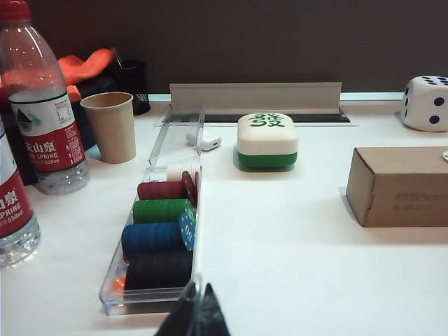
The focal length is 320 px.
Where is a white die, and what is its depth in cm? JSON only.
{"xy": [423, 112], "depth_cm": 55.8}
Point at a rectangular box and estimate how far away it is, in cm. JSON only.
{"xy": [397, 187], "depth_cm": 32.6}
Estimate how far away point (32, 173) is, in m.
0.44
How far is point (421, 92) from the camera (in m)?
0.55
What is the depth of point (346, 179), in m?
0.44
